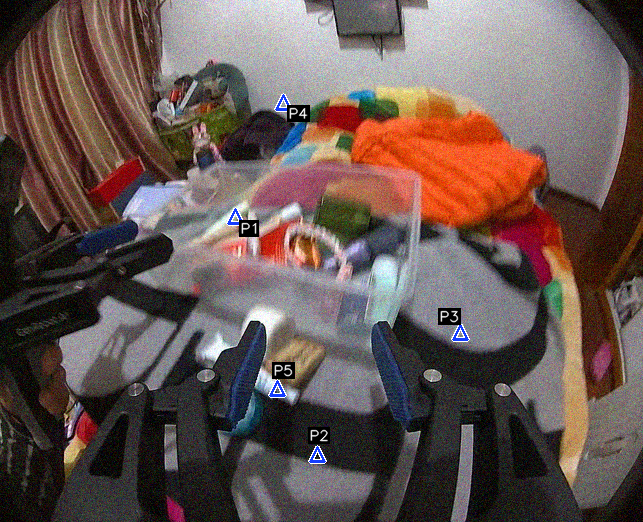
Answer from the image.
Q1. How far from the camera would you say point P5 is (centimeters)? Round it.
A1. 15 cm.

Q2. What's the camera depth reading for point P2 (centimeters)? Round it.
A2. 12 cm.

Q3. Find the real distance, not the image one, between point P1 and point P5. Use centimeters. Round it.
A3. 23 cm.

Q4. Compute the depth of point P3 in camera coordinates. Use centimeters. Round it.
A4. 17 cm.

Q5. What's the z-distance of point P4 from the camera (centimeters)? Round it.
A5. 155 cm.

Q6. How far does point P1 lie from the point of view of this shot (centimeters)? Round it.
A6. 31 cm.

